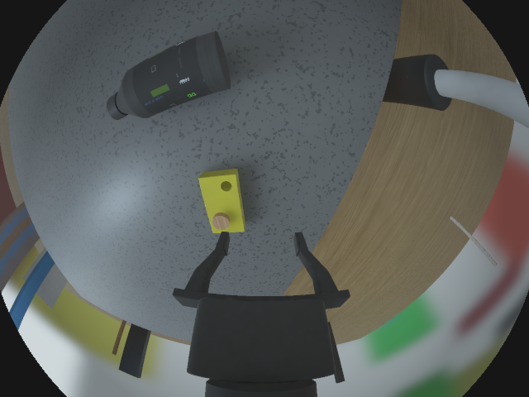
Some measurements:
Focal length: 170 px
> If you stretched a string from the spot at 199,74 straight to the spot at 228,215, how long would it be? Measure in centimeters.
15.5 cm
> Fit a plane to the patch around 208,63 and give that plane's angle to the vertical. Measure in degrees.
74°
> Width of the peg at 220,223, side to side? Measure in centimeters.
2.1 cm
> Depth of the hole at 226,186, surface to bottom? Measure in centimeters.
0.9 cm
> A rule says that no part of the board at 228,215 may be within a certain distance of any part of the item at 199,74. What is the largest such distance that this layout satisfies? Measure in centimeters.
8.1 cm
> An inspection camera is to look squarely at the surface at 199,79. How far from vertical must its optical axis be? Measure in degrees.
39°
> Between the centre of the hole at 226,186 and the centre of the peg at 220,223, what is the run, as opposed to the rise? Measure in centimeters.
4.6 cm
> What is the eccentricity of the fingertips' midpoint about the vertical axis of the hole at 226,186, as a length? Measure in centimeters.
4.0 cm
